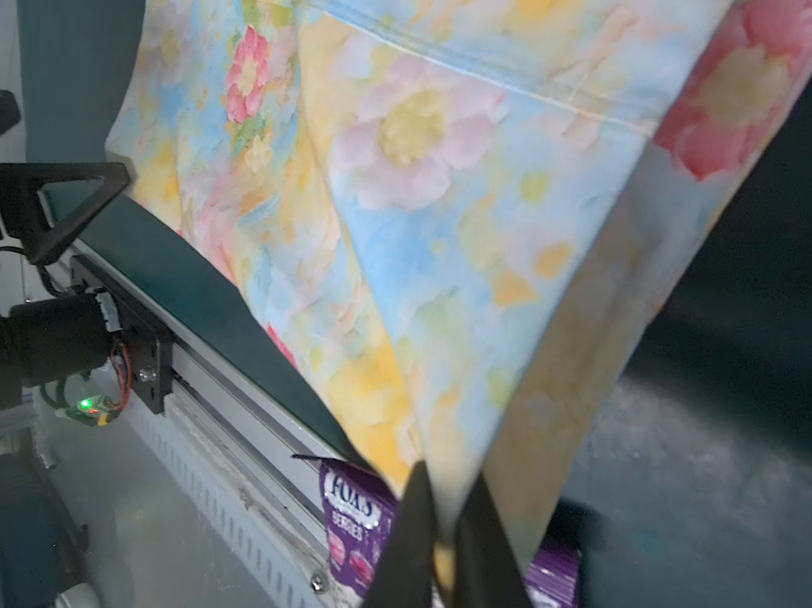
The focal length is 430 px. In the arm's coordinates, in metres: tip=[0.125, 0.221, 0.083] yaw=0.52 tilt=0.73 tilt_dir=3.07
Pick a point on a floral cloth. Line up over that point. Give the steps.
Floral cloth: pixel (422, 51)
Where the gripper would land: (558, 377)
Offset right in the image ≈ -0.023 m
Offset up in the image ≈ 0.099 m
Image right, in the arm's axes = (cos(yaw), sin(yaw)) = (cos(0.52), sin(0.52)) = (0.868, 0.497)
Image up, in the arm's axes = (-sin(yaw), cos(yaw)) = (-0.497, 0.868)
Move = offset right × image right + offset up × image up = -0.023 × (0.868, 0.497) + 0.099 × (-0.497, 0.868) = (-0.069, 0.075) m
Target = tip + move = (0.125, 0.221) + (-0.069, 0.075) = (0.056, 0.296) m
Length of the move = √((-0.069)² + 0.075²) = 0.102 m
Lined up before moving (within 0.02 m)? 0.102 ≥ 0.02, so no
